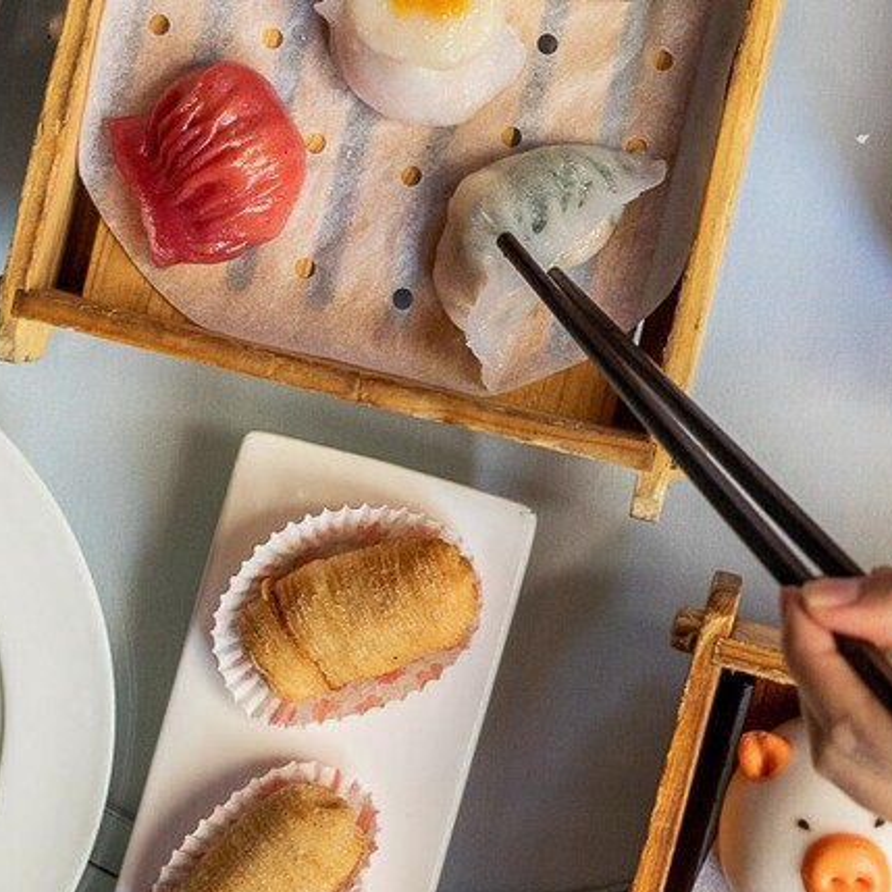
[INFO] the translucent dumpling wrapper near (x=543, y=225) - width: 38 millimeters.
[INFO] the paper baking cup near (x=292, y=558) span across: 59 millimeters.
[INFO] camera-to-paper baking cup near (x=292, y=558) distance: 630 millimeters.
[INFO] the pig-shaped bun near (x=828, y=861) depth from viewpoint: 560 millimeters.
